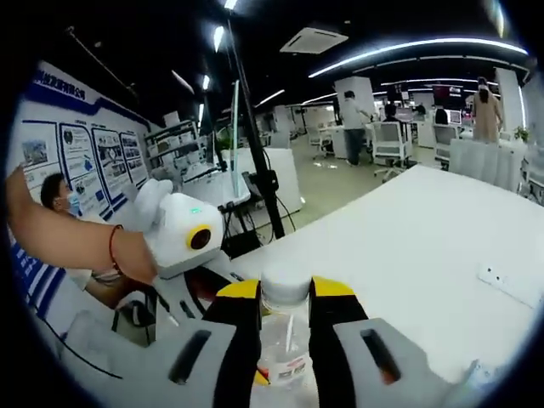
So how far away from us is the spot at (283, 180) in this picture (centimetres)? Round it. The spot at (283, 180) sits about 198cm away.
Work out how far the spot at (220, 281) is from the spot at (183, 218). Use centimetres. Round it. I'd say 9cm.
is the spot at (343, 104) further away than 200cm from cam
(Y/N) Y
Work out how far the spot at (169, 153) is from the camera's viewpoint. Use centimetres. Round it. Roughly 369cm from the viewpoint.
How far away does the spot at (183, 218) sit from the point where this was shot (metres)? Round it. The spot at (183, 218) sits about 0.12m away.
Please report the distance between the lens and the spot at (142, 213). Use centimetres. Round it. Maybe 11cm.
